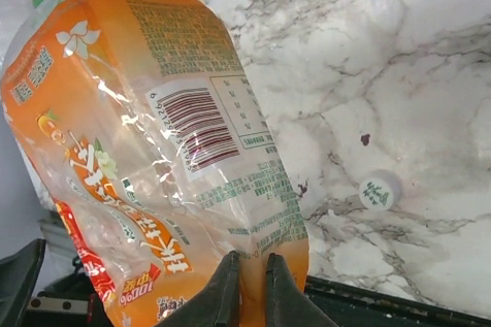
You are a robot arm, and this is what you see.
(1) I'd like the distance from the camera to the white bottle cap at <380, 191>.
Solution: 30.7 cm
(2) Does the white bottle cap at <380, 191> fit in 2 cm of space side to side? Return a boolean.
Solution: False
